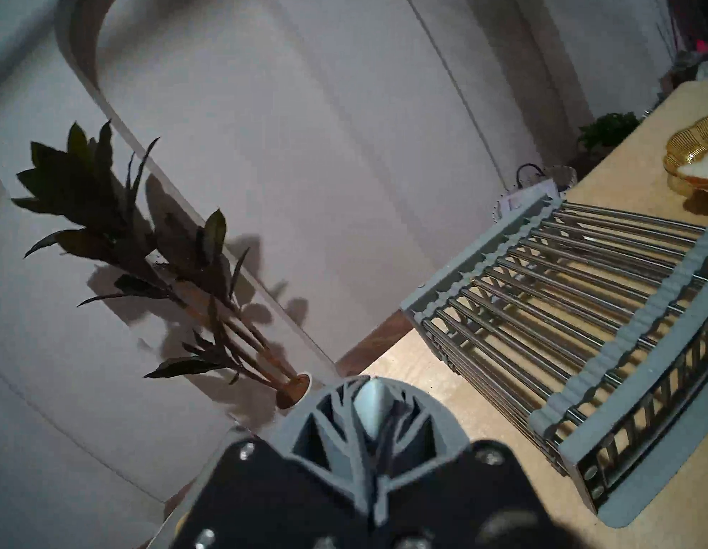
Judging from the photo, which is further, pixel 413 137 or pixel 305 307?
pixel 305 307

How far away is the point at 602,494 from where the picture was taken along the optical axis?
19.7cm

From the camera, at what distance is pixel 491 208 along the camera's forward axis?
5.823 ft

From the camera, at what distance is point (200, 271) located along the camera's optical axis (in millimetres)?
1309

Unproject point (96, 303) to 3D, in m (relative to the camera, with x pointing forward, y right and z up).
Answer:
(1.455, -1.143, -0.122)

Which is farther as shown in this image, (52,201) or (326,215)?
(326,215)

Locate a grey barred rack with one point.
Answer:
(593,303)

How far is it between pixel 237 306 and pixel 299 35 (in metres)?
1.145

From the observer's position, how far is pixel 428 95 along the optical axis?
153.1 cm

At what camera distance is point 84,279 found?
1.278 meters

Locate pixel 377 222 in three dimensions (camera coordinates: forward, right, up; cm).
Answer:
(179.9, 11.8, 27.2)

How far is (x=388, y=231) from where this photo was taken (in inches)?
71.97

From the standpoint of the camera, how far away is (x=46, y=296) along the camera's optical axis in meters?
1.381

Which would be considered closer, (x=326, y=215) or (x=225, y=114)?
(x=225, y=114)

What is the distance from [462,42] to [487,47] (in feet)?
0.535

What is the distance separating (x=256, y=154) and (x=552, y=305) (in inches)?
58.11

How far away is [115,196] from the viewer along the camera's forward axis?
112.6 cm

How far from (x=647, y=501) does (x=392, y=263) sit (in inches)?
67.69
